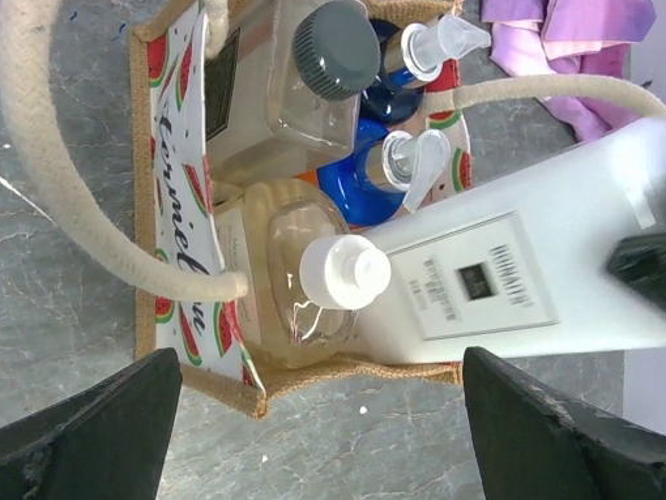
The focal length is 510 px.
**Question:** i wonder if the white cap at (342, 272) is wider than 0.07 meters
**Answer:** no

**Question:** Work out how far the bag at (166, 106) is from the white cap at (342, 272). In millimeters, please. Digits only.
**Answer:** 135

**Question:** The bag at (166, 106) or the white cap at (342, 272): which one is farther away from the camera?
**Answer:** bag

